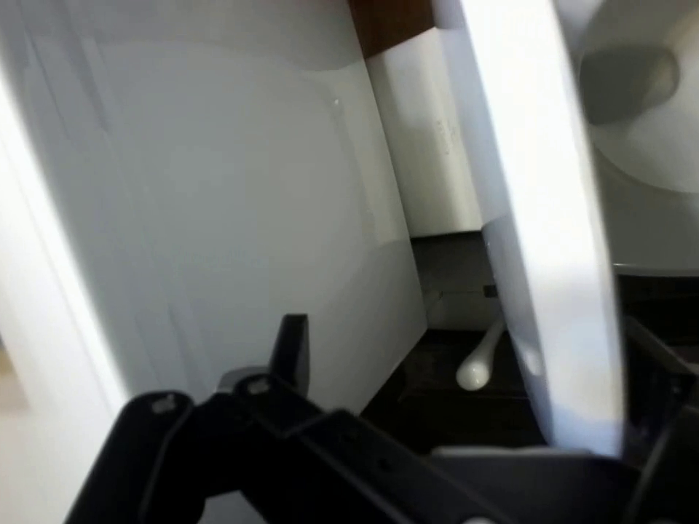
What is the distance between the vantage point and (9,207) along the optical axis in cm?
23.3

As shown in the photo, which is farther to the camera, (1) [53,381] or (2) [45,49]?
(1) [53,381]

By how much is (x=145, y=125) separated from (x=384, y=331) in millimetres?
344

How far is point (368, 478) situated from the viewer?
0.081 metres

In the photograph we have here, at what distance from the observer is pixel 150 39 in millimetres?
296

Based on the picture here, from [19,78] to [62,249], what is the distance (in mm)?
69

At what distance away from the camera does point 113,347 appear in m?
0.234

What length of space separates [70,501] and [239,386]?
0.246 m

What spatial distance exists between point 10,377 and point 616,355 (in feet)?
0.942

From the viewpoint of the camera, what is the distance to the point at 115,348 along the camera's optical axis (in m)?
0.235

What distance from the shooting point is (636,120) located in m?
0.611

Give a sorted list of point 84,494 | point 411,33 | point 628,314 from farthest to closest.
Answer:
point 628,314, point 411,33, point 84,494

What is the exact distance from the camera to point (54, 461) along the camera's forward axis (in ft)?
0.945

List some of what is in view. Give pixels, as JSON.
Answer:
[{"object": "toilet lid", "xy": [558, 233]}]

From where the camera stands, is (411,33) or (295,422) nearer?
(295,422)

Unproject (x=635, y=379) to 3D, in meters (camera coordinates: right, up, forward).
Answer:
(0.075, -0.031, 0.139)

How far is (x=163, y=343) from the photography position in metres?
0.265

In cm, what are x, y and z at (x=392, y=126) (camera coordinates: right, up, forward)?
(4.8, 15.0, 59.4)
